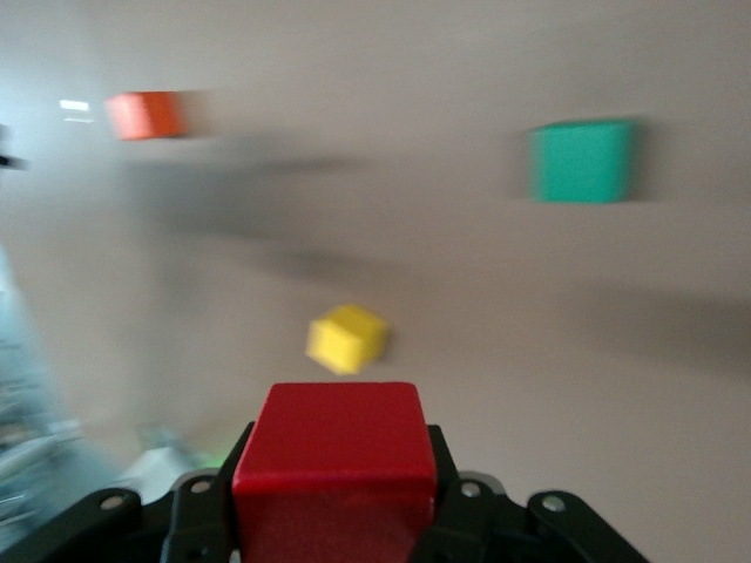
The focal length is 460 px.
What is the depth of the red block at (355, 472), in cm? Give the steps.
Actual size ≈ 5.0 cm
Opposite edges: (236, 472), (435, 472)
Apparent size = 435 − 236 = 199 px
Distance from the camera = focal length × actual size ÷ apparent size = 460 × 5.0 ÷ 199 = 11.6 cm
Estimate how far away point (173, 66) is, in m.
0.511
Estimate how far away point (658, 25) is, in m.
0.273
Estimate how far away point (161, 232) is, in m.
0.636
